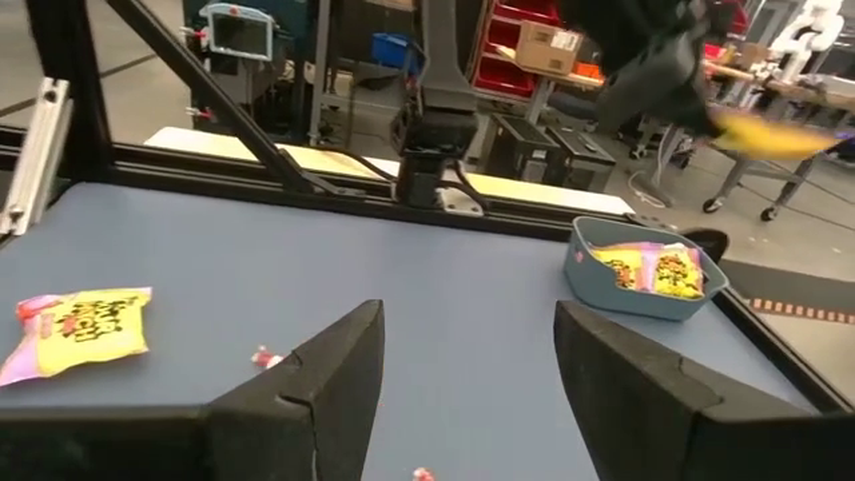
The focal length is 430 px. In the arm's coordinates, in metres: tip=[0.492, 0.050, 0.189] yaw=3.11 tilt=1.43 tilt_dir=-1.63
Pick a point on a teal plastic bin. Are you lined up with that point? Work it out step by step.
Teal plastic bin: pixel (644, 273)
Spot straight below the gripper: below the picture
Gap right in the picture ≈ 0.235 m
Gap up in the picture ≈ 0.287 m
Picture right, in the arm's axes = (cos(yaw), sin(yaw)) = (cos(3.11), sin(3.11)) = (-1.000, 0.032)
Picture up, in the arm's axes = (-sin(yaw), cos(yaw)) = (-0.032, -1.000)
Move = gap right * picture right + gap up * picture up = 0.235 * (-1.000, 0.032) + 0.287 * (-0.032, -1.000) = (-0.244, -0.279) m
New position = tip + move = (0.492, 0.050) + (-0.244, -0.279) = (0.248, -0.229) m
Distance to move = sqrt((-0.244)^2 + (-0.279)^2) = 0.371 m
Lined up (within 0.02 m)? 0.371 >= 0.02, so no
